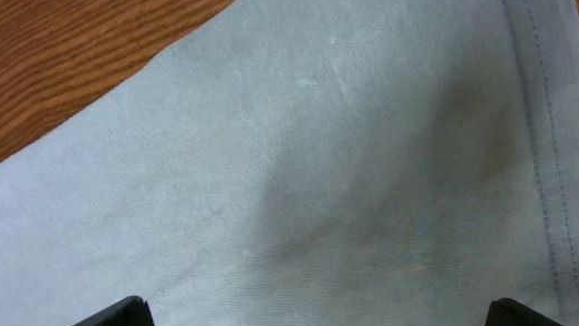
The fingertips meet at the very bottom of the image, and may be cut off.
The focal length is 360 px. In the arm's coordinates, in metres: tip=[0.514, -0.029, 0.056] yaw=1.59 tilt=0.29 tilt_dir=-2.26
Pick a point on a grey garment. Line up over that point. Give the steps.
Grey garment: pixel (339, 179)
Spot straight below the gripper: (349, 235)
Offset right in the image: about -0.005 m
Offset up in the image: about 0.024 m
Image right, in the arm's axes = (cos(yaw), sin(yaw)) = (cos(1.59), sin(1.59)) = (-0.019, 1.000)
Image up, in the arm's axes = (-sin(yaw), cos(yaw)) = (-1.000, -0.019)
Move = offset right * image right + offset up * image up = -0.005 * (-0.019, 1.000) + 0.024 * (-1.000, -0.019) = (-0.024, -0.005) m
New position = tip + move = (0.514, -0.029) + (-0.024, -0.005) = (0.490, -0.034) m
Length of the move = sqrt((-0.024)^2 + (-0.005)^2) = 0.025 m
Already lined up (within 0.02 m)? 0.025 >= 0.02, so no
